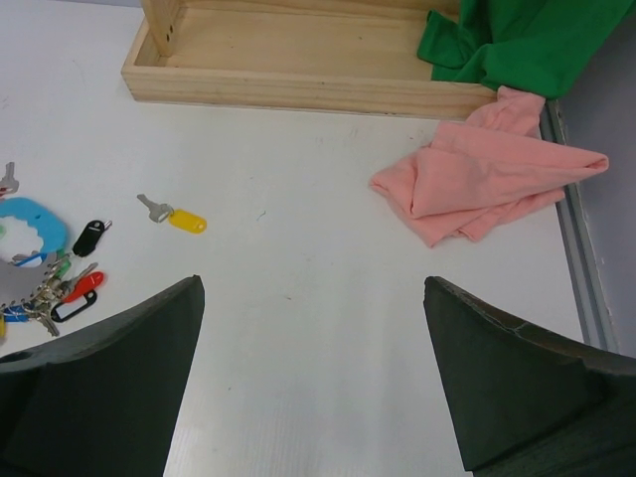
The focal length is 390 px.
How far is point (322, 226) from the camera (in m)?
0.464
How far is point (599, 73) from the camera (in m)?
0.485
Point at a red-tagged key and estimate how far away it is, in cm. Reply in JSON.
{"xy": [91, 280], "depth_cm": 42.4}
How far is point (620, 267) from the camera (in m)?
0.428
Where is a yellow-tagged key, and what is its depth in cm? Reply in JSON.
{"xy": [182, 219], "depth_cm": 46.2}
